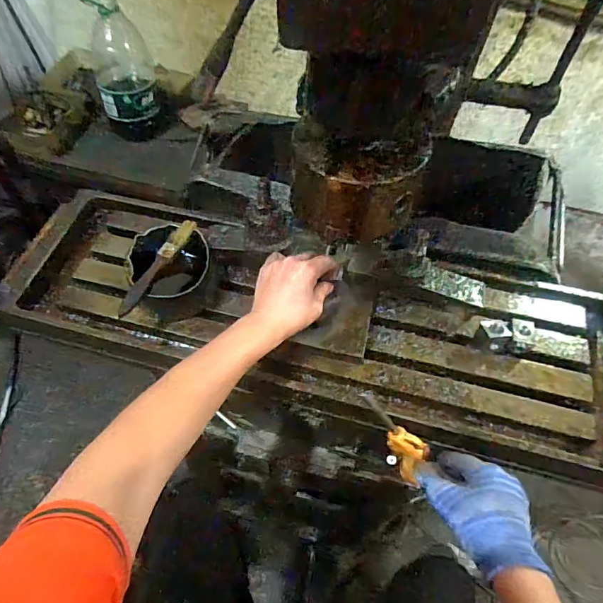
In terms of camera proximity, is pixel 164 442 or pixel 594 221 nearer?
pixel 164 442

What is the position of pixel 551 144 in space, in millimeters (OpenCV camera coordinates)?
(799, -493, 1569)

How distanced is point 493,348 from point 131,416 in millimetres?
410

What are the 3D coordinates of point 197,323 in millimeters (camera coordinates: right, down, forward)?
(-136, 31, 544)

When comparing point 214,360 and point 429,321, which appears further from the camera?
point 429,321

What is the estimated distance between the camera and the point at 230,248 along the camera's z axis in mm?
583

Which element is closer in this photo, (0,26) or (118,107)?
(118,107)

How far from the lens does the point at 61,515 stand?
231 mm

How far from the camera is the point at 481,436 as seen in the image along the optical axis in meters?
0.481

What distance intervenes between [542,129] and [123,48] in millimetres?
1318

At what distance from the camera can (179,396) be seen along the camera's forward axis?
0.338 meters

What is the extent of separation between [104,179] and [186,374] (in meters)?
1.208

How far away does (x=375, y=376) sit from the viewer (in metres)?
0.506

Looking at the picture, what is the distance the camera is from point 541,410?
0.492 metres

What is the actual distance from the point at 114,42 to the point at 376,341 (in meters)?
1.247

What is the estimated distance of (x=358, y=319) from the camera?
55.1 centimetres

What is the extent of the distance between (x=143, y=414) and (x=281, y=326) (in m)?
0.171

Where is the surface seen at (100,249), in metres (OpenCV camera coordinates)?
(-0.282, -0.069, 0.587)

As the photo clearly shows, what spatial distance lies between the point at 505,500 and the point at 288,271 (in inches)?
11.68

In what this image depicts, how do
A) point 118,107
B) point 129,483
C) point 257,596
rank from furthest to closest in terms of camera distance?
1. point 118,107
2. point 257,596
3. point 129,483

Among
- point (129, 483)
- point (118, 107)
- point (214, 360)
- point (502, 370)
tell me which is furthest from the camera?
point (118, 107)

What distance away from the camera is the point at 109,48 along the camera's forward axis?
1282 millimetres

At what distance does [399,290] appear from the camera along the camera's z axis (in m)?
0.564
